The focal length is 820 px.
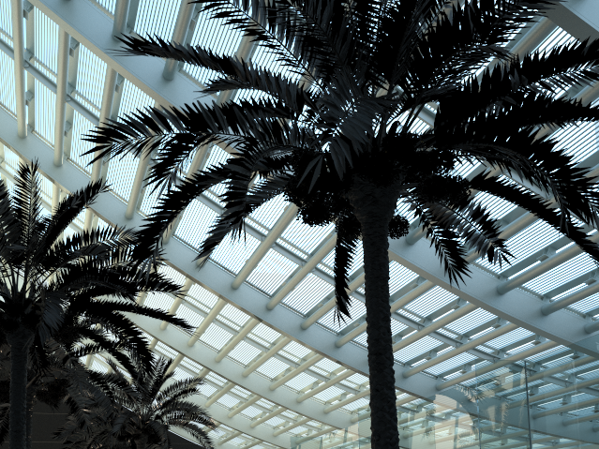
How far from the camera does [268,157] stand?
8.48m

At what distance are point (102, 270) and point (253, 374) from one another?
1371cm

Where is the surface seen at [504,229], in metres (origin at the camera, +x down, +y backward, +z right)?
(0.07, -12.94, 3.20)

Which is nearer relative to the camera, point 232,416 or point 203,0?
point 203,0

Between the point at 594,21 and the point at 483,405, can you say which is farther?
the point at 594,21

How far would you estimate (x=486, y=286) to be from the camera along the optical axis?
47.8 feet

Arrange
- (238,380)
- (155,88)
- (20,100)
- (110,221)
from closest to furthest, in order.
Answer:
(155,88), (20,100), (110,221), (238,380)

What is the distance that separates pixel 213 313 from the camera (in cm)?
2165

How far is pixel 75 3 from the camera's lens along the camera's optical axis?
14049mm

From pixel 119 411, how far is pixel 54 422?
10714mm

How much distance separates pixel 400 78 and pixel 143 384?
799 cm

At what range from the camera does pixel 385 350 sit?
24.3 ft

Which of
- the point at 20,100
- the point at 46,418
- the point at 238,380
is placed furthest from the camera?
the point at 46,418

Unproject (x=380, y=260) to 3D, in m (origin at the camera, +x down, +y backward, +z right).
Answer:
(0.33, -7.73, 0.75)

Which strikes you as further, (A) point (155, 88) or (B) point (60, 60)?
(B) point (60, 60)

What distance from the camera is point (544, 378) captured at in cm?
690

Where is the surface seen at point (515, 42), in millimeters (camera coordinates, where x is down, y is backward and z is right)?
(-2121, -10373, 2581)

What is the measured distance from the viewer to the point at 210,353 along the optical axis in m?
25.1

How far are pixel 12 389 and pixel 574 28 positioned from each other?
8700 mm

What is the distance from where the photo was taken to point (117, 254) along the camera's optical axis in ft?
39.5

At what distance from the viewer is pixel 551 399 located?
22.1 feet

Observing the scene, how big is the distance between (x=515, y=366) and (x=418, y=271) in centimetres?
724

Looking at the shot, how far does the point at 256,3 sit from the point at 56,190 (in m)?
14.3
